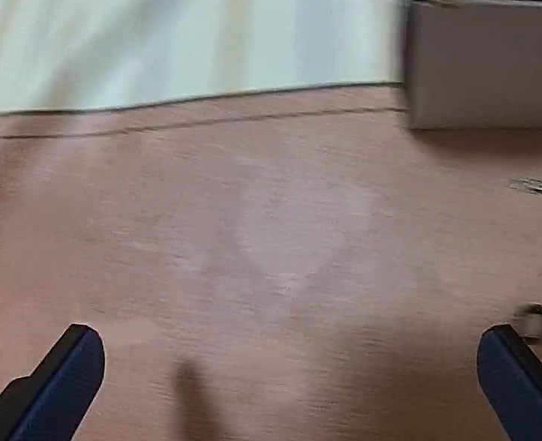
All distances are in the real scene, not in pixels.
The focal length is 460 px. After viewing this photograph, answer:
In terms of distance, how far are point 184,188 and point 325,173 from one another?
0.053 metres

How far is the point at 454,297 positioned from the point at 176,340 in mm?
95

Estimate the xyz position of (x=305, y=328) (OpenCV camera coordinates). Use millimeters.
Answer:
(11, 35, 147)

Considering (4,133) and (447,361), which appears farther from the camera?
(4,133)

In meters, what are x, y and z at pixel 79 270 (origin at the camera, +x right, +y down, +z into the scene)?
(-0.077, 0.021, 0.172)

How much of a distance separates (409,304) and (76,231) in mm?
130

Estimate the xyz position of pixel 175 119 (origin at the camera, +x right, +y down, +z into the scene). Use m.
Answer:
(-0.038, -0.040, 0.178)

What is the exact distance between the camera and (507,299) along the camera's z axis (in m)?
0.134

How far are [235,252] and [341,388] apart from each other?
0.192 feet

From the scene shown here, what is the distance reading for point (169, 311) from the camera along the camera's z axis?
0.523ft

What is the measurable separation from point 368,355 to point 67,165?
0.143 metres

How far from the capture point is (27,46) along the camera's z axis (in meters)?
0.216

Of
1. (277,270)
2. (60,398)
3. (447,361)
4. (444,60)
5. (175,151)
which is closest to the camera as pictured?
(60,398)

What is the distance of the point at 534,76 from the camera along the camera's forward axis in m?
0.110

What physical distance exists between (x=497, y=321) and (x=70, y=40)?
21.5cm

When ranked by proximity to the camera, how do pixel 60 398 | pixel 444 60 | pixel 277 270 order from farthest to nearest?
pixel 277 270 > pixel 444 60 > pixel 60 398

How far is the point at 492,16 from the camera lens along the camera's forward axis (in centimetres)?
8.8

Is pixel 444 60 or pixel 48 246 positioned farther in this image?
pixel 48 246

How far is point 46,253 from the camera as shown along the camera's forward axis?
177mm

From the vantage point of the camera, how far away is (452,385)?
0.132m

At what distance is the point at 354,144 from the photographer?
159 millimetres

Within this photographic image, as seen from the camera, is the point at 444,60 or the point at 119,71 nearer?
the point at 444,60

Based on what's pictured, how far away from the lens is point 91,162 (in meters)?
0.183
